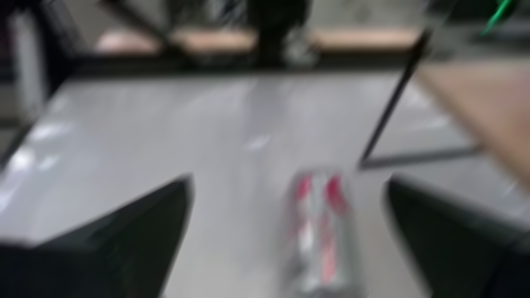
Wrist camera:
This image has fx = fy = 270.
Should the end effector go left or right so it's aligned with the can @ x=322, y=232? right
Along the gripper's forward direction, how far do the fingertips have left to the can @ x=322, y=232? about 8.7 cm
